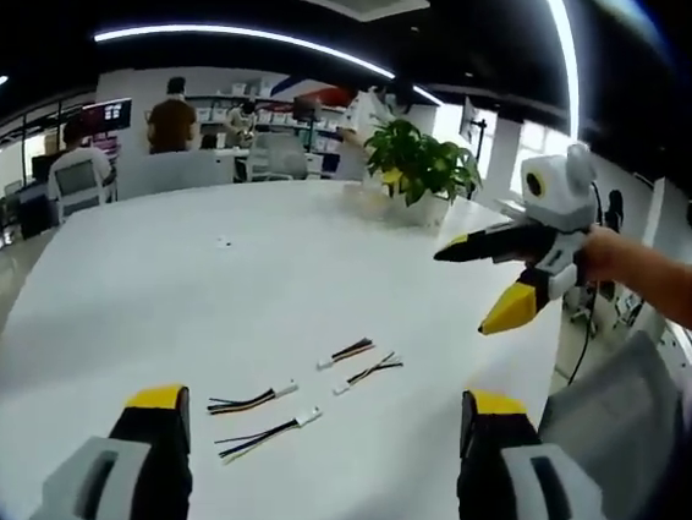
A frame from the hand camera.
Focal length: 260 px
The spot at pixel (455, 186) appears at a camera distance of 720 mm.
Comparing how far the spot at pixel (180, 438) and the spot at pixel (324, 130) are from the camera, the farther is the spot at pixel (324, 130).
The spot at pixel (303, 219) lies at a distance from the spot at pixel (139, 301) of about 475 mm.
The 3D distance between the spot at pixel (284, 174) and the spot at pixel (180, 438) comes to 2647 mm.
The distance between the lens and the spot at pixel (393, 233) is 706 mm.
